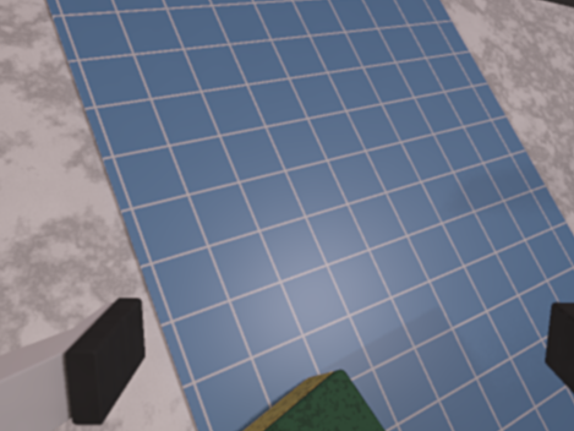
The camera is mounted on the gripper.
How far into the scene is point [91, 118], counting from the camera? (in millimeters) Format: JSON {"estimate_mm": 249}
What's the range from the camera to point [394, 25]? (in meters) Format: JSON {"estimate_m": 0.356}
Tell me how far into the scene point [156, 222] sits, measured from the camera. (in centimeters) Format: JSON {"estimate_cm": 24.1}
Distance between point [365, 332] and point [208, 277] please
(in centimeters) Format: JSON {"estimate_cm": 8.4}
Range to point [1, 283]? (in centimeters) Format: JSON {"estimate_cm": 21.0}
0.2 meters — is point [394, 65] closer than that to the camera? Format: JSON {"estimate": false}
